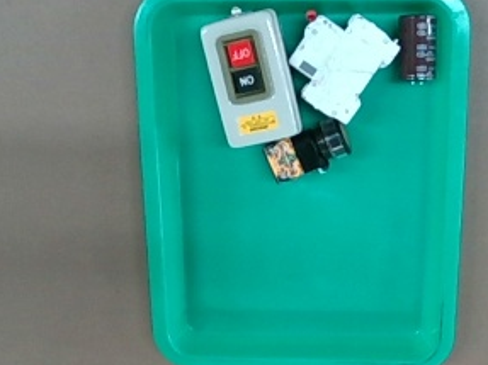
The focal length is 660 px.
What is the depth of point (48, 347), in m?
0.625
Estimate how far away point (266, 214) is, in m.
0.579
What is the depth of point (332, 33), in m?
0.507
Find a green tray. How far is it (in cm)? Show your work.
Position in the image: (320, 272)
Opposite edges: (143, 177), (463, 177)
Size in the image = 463 - 143 = 320 px
Actual size ≈ 26.3 cm
Distance from the camera = focal length · actual size / size in the image = 660 · 26.3 / 320 = 54.2 cm
